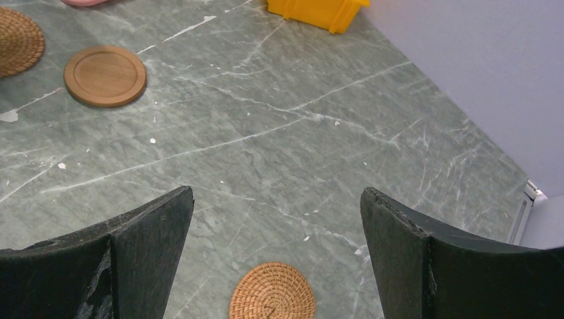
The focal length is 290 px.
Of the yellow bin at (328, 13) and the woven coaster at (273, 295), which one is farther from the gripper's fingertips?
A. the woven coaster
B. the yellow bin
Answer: B
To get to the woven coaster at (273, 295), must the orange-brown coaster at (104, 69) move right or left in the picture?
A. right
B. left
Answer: A
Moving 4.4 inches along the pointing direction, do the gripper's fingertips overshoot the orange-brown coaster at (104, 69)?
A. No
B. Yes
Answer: A
